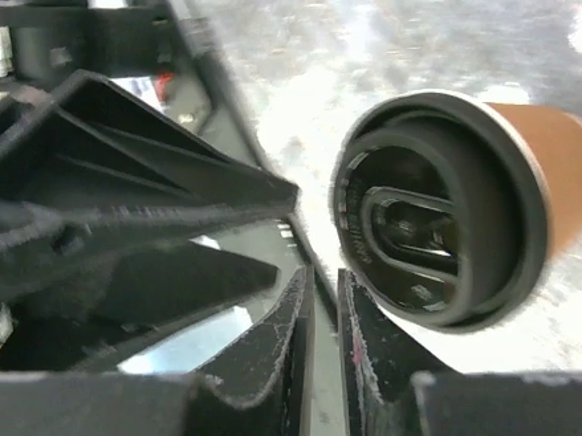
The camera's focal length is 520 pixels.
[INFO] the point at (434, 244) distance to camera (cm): 17.4
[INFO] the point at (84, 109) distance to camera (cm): 17.1
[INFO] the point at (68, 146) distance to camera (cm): 16.1
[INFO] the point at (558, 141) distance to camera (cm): 17.5
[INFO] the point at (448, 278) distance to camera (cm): 16.8
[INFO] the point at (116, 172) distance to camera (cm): 16.4
